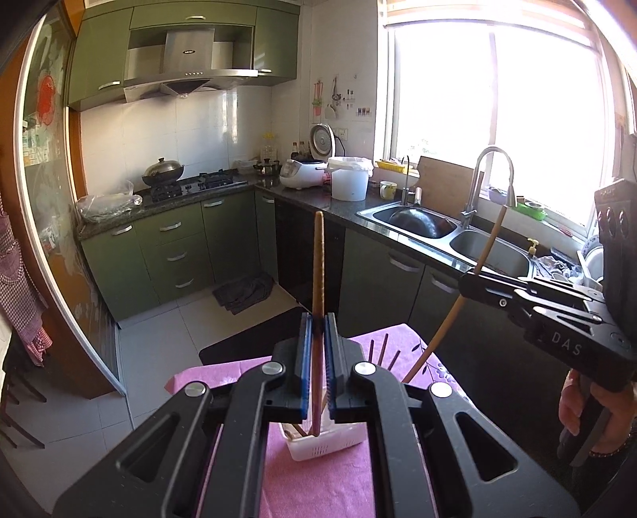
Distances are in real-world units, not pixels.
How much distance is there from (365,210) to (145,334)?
1.61 m

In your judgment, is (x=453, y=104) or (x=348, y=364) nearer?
(x=348, y=364)

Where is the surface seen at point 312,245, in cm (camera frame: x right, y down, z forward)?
(-1.8, -8.4, 130.1)

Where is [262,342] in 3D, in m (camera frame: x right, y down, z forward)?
(-0.327, 0.495, 1.415)

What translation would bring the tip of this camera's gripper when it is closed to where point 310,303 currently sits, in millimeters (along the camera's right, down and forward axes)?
(-37, 237, 1419)

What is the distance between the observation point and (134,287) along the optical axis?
1.32 m

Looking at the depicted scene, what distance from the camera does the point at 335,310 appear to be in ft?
4.40

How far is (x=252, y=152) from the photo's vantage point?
6.630ft

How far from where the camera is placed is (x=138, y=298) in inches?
53.93

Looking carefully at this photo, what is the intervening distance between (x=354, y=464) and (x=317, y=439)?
0.15 metres

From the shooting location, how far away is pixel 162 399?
3.192 ft

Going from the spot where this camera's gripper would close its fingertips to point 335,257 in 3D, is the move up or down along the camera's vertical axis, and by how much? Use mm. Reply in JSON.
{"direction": "up", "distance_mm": 52}

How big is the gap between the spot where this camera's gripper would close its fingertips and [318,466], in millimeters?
349

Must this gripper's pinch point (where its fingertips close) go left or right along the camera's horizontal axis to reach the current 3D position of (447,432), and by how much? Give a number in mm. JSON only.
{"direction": "right", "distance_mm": 36}

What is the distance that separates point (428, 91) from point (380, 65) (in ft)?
1.14

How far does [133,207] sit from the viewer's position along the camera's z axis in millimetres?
1221

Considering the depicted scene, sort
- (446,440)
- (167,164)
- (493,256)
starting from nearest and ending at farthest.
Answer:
1. (446,440)
2. (493,256)
3. (167,164)

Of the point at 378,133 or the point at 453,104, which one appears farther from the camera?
the point at 378,133

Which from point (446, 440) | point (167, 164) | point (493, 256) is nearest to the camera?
point (446, 440)

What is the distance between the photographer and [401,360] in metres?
0.50

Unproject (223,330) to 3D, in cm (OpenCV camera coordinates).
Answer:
(-61.2, 45.3, 148.9)

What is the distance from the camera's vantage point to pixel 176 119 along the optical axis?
146.9cm

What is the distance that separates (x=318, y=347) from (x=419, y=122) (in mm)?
1571

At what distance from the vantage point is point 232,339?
1.43 m

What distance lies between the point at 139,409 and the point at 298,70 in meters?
2.55

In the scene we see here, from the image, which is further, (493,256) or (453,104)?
(453,104)

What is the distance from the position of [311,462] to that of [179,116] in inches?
85.32
